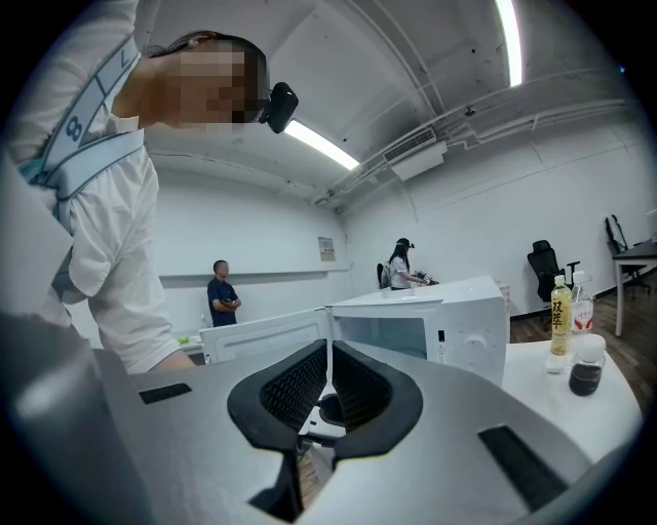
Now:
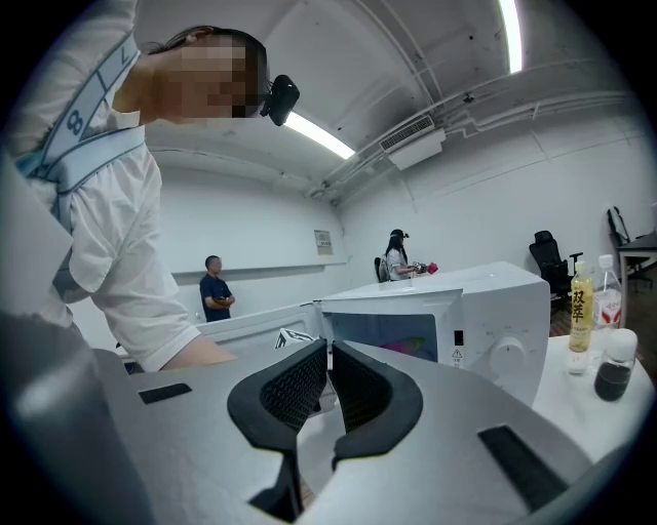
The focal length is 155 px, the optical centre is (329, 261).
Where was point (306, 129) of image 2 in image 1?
[312, 140]
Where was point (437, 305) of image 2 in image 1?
[425, 311]
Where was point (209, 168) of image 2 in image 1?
[218, 174]
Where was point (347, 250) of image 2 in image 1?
[349, 257]
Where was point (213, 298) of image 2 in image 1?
[220, 301]
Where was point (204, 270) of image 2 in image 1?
[212, 273]
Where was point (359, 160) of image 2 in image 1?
[363, 170]
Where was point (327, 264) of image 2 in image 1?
[330, 270]
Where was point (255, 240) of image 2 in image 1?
[260, 246]
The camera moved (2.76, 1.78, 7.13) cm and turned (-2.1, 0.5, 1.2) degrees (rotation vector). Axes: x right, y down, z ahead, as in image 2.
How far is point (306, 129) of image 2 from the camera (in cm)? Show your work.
Match in image 1: (312, 140)
Lens distortion: too large to triangulate
Depth ≈ 144.1 cm
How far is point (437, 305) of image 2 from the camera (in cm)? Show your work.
Match in image 1: (425, 311)
Lens distortion: too large to triangulate
Depth ≈ 17.5 cm
